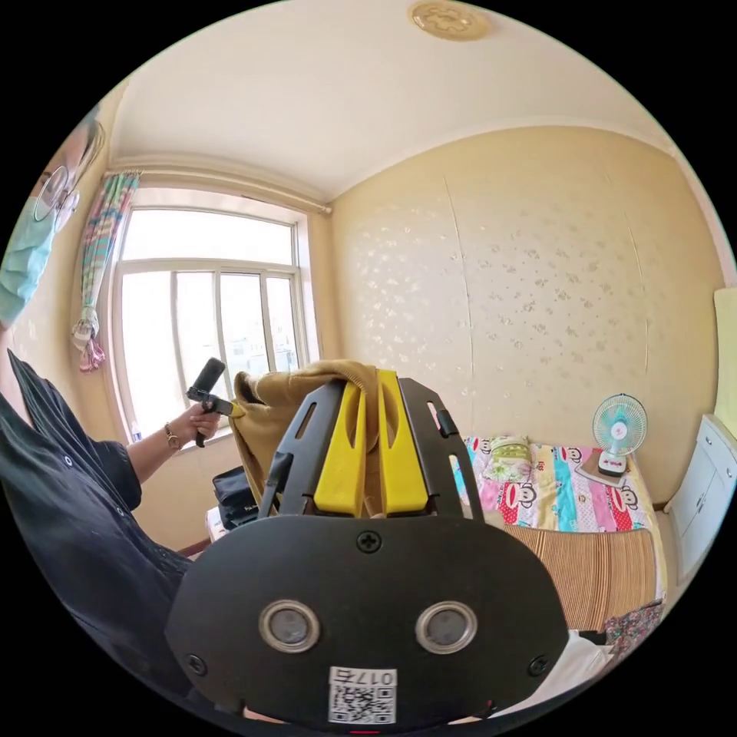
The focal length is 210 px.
Q1. What is the distance between the camera and the point at 438,299 (m)?
A1. Roughly 1.70 meters.

Q2. What is the distance between the camera and the point at 471,345 (m)?
A2. Roughly 1.65 meters.

Q3. What is the distance between the camera and the point at 212,323 (m)?
A3. Roughly 1.69 meters.

Q4. What is the distance between the camera and the point at 534,454 (m)?
A4. Roughly 1.40 meters.

Q5. What is the distance between the camera and the point at 211,292 (m)?
A5. Roughly 1.64 meters.

Q6. What is the distance between the camera and the point at 522,454 (m)?
A6. Roughly 1.37 meters.

Q7. Estimate the distance from the camera to the point at 435,291. Use m.
A7. It's about 1.69 meters away.

